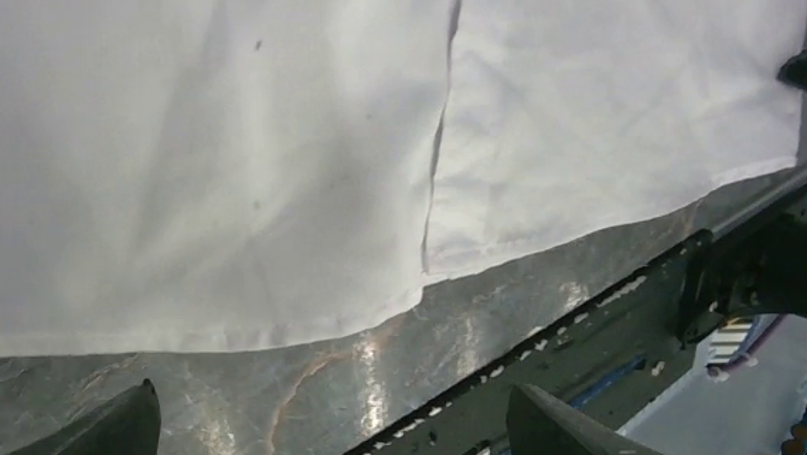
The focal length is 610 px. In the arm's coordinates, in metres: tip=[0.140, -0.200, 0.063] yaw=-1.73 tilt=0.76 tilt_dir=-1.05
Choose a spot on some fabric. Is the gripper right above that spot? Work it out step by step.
Fabric: at (99, 165)
Going straight down, the gripper lands at: (227, 319)
Error right in the picture: about -0.030 m
Error up in the picture: about 0.051 m
Picture right, in the arm's axes = (cos(yaw), sin(yaw)) = (cos(-1.73), sin(-1.73)) = (-0.159, -0.987)
Picture up, in the arm's axes = (-sin(yaw), cos(yaw)) = (0.987, -0.159)
Move = error right * picture right + error up * picture up = -0.030 * (-0.159, -0.987) + 0.051 * (0.987, -0.159) = (0.055, 0.022) m
New position = tip + move = (0.140, -0.200) + (0.055, 0.022) = (0.195, -0.178) m
Distance to move = sqrt(0.055^2 + 0.022^2) = 0.059 m
Lined up (within 0.02 m)? 0.059 >= 0.02, so no
